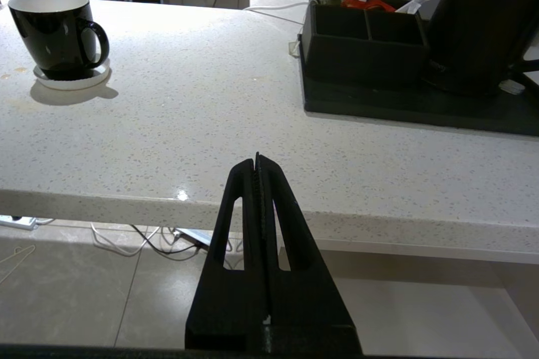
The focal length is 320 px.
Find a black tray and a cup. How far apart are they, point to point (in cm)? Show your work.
Black tray: pixel (512, 113), depth ≈ 41.6 cm
Cup: pixel (58, 28), depth ≈ 37.4 cm
Difference across the image ≈ 57.6 cm
Depth difference = 41.6 - 37.4 = 4.2 cm
Total distance = √(difference across the image² + depth difference²) = √(57.6² + 4.2²) = 57.8 cm
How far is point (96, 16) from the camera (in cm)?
58.6
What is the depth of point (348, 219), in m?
0.289
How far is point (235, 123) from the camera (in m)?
0.352
